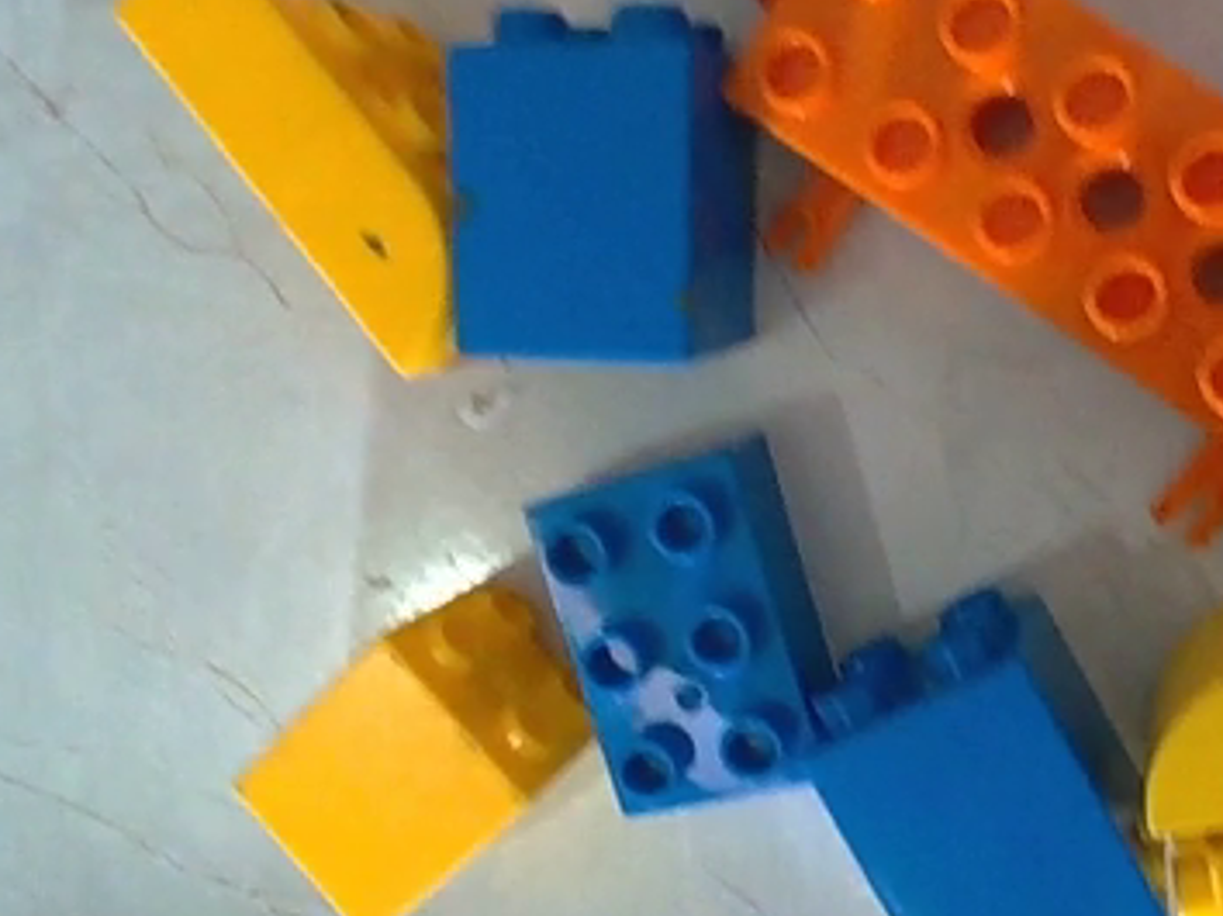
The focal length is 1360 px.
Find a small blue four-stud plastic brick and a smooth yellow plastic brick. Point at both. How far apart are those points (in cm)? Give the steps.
Small blue four-stud plastic brick: pixel (965, 755), depth ≈ 16.6 cm
Smooth yellow plastic brick: pixel (319, 91), depth ≈ 17.2 cm
Difference in the image plane ≈ 11.6 cm
Depth difference = 17.2 - 16.6 = 0.6 cm
Straight-line distance = sqrt(difference in the image plane^2 + depth difference^2) = sqrt(11.6^2 + 0.6^2) = 11.6 cm
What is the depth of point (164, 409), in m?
0.228
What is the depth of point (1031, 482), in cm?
18.8
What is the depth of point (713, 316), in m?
0.174
